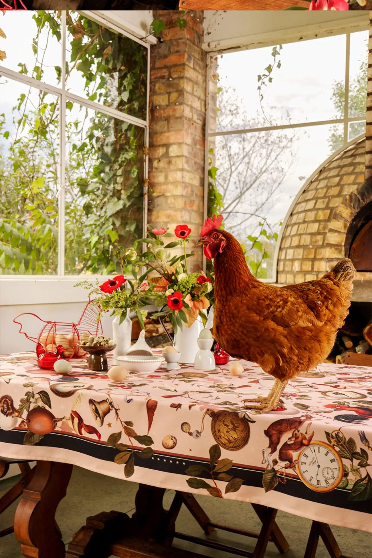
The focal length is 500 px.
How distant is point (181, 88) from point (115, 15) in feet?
2.67

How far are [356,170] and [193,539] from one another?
301cm

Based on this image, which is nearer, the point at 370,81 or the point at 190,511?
the point at 190,511

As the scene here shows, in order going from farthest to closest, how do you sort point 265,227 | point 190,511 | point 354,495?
1. point 265,227
2. point 190,511
3. point 354,495

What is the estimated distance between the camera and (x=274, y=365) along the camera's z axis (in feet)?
4.64

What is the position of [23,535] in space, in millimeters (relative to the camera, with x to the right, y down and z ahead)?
(-547, 864, 1702)

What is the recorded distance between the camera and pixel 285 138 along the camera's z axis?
4516 millimetres

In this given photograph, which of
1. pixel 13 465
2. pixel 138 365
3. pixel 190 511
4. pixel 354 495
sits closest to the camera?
pixel 354 495

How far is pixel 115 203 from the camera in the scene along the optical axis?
4375 millimetres

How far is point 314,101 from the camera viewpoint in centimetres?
441

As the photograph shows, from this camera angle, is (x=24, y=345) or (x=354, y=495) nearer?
(x=354, y=495)

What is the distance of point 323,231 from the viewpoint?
13.4 ft

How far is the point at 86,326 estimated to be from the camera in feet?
12.2

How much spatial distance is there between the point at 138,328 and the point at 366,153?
2102mm

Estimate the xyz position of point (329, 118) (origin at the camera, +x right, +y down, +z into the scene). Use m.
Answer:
(1.24, -1.38, 4.35)

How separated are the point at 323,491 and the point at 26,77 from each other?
10.8ft

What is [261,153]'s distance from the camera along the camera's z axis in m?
4.62

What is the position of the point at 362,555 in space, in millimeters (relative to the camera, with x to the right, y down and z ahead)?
(801, 1251, 2285)

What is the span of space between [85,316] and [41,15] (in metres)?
2.18

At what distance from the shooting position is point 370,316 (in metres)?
4.18

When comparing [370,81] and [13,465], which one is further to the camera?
[370,81]

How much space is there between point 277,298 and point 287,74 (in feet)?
11.9

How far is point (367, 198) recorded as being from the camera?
3.73 metres
